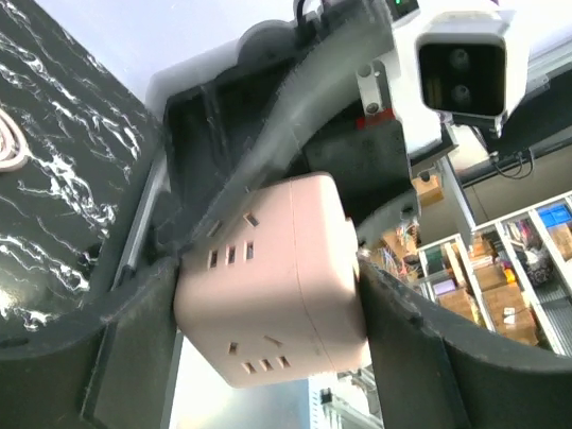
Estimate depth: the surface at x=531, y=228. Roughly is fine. 394 centimetres.
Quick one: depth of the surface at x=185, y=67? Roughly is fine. 75 centimetres.
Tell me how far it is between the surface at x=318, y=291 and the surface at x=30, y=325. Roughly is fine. 42 centimetres.
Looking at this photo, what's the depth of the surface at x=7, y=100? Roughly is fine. 50 centimetres.
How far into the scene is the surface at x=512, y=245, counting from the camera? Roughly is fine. 395 centimetres.
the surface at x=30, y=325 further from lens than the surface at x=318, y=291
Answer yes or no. Yes.
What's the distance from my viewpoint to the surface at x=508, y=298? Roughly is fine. 376 centimetres.
